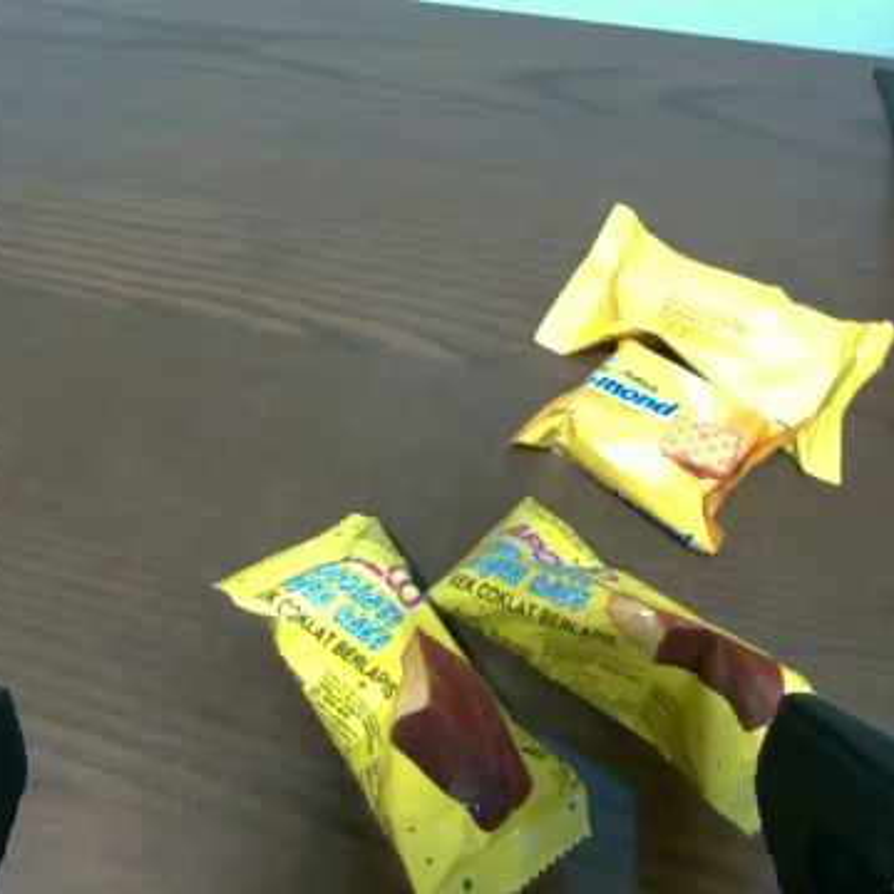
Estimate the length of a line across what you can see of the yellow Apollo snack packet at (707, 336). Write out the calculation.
Real size ≈ 10.9 cm
Edge pixels: (572, 276), (849, 399)
Apparent size = √((849 - 572)² + (399 - 276)²) = 303 px
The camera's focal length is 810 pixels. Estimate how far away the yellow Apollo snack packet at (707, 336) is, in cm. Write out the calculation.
Depth = focal length · real size / apparent size = 810 · 10.9 / 303 = 29.1 cm
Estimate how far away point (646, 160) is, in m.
0.421
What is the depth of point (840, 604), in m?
0.249
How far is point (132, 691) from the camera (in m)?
0.224
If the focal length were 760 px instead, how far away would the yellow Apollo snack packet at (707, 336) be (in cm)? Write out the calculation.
Depth = focal length · real size / apparent size = 760 · 10.9 / 303 = 27.3 cm
